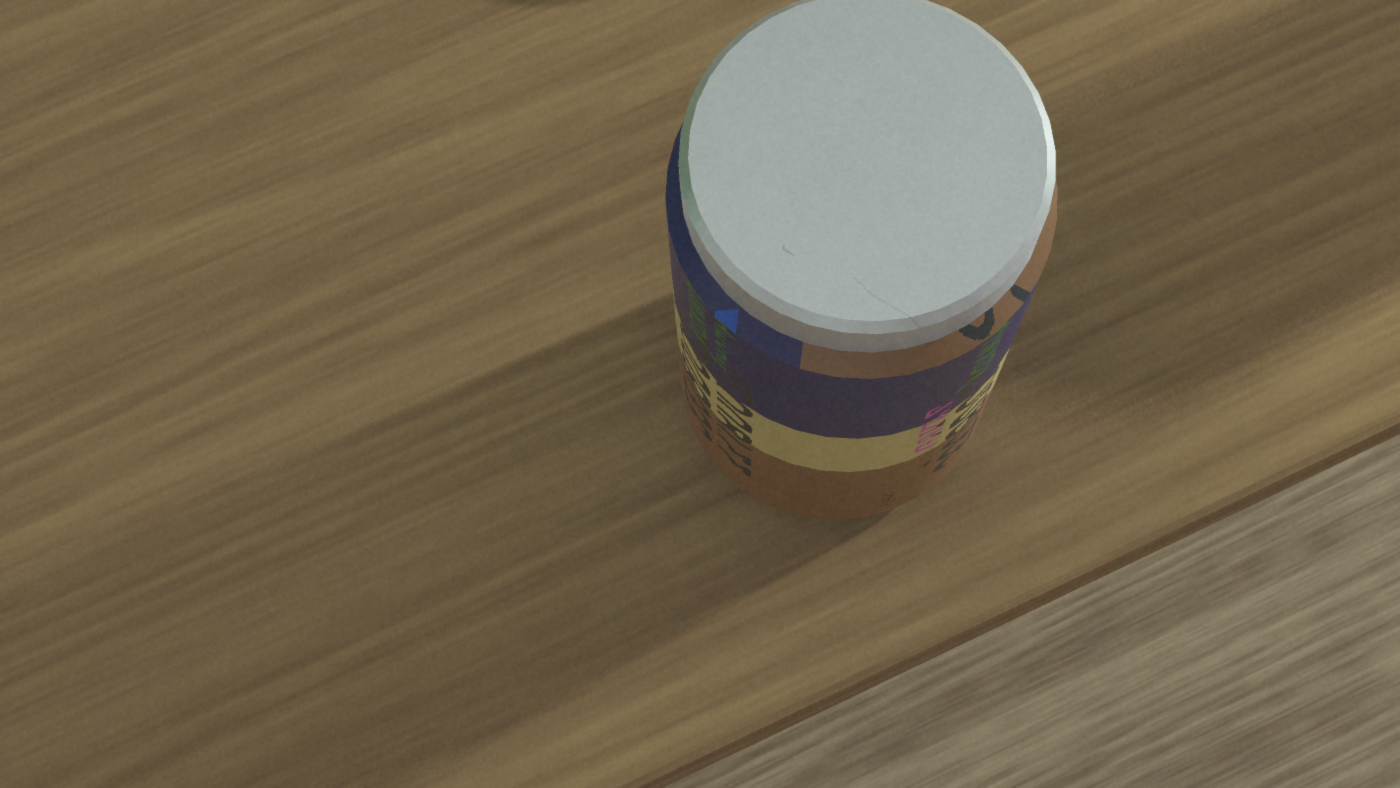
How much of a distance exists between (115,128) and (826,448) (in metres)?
0.24

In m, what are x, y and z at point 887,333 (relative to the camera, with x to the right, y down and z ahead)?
(0.037, -0.012, 0.371)

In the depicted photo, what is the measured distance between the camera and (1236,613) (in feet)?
4.57

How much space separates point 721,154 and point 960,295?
0.185 ft

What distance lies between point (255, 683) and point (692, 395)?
140 millimetres

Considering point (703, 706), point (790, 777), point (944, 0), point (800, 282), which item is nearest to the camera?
point (800, 282)

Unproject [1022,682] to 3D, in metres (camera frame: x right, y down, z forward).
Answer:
(0.237, 0.212, 1.379)

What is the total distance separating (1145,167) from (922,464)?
0.425 ft

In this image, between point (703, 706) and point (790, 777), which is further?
point (790, 777)

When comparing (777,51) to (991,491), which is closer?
(777,51)

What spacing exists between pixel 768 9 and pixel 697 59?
2.7 cm

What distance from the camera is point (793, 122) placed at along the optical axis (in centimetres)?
38.3

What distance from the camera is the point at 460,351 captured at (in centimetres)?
52.3

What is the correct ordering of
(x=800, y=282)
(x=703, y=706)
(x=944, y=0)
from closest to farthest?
(x=800, y=282), (x=703, y=706), (x=944, y=0)

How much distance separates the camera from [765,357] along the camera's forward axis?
0.39 m

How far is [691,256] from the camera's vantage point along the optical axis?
39.3cm

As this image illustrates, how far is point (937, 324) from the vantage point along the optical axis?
14.65 inches

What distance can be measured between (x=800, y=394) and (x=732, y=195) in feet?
0.16

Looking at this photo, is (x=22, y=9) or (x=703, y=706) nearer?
(x=703, y=706)

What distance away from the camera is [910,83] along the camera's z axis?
0.39 meters

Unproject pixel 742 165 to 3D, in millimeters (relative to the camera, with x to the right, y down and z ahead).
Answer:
(9, -46, 380)

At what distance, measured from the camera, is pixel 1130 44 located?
1.800 ft

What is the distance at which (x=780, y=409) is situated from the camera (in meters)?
0.42
